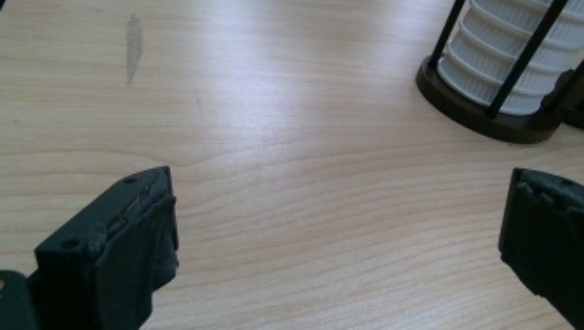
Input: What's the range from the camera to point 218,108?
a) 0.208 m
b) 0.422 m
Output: a
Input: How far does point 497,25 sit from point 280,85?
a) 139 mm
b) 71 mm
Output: a
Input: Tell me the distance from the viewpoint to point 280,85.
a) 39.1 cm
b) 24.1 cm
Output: b
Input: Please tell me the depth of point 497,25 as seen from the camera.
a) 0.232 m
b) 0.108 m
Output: a
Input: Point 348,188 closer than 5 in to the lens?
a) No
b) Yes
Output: a
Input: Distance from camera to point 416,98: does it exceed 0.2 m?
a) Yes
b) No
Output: a
